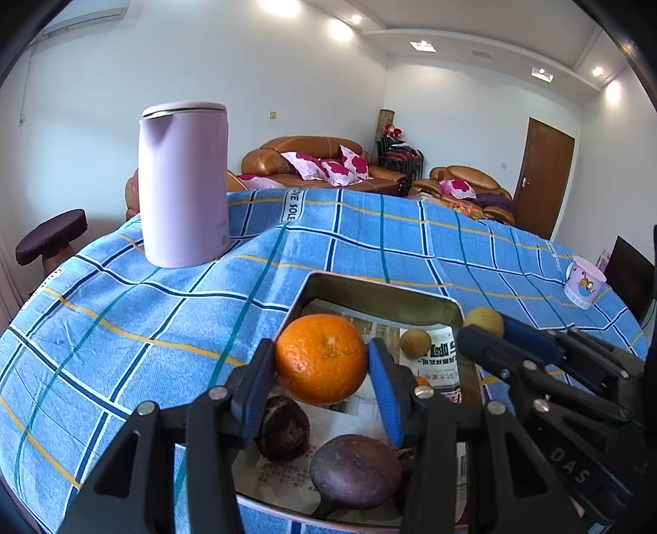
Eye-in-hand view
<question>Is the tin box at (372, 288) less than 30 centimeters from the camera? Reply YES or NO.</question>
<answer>YES</answer>
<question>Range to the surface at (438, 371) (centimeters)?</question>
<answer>Depth: 19.3 centimeters.</answer>
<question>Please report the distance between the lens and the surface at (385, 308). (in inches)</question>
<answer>Close to 9.5 inches.</answer>
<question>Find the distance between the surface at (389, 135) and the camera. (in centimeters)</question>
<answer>Around 341.2 centimeters.</answer>
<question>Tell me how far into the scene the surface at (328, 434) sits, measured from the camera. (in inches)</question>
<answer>Approximately 5.8 inches.</answer>
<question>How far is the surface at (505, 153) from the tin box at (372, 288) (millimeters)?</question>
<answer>My estimate is 4309 millimeters.</answer>
